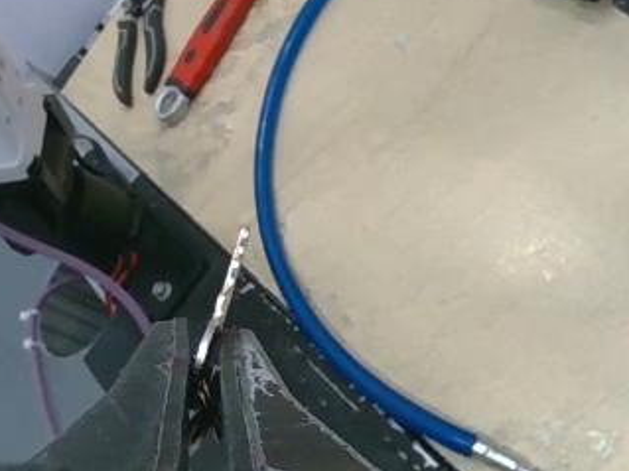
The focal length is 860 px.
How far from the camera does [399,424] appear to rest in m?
0.456

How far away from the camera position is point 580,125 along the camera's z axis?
1.521 feet

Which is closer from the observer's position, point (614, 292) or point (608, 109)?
point (614, 292)

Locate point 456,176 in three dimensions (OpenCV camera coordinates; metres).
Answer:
(0.079, -0.034, 0.497)

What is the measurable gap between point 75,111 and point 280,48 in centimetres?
24.5

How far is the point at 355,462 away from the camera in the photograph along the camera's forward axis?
0.289ft

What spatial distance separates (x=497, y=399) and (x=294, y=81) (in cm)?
27.7

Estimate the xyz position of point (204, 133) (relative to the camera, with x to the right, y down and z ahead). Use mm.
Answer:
(-85, -78, 644)

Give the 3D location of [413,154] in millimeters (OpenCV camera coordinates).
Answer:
(57, -49, 520)

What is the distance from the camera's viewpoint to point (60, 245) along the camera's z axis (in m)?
0.574

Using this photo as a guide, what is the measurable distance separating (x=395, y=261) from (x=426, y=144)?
0.074m

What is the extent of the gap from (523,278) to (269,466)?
0.383m

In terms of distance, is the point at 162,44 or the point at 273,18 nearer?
the point at 273,18

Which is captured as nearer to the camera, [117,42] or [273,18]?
[273,18]

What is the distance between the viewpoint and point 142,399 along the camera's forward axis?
0.334ft

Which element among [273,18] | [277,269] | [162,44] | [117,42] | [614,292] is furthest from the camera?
[117,42]

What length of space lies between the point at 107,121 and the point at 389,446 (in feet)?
1.339

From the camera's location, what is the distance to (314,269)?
0.531m

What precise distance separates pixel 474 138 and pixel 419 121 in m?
0.042

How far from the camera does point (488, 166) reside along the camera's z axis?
19.19 inches

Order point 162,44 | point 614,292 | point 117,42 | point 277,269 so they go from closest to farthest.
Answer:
point 614,292
point 277,269
point 162,44
point 117,42

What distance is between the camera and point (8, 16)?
0.802m

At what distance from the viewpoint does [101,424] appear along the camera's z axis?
0.093 m
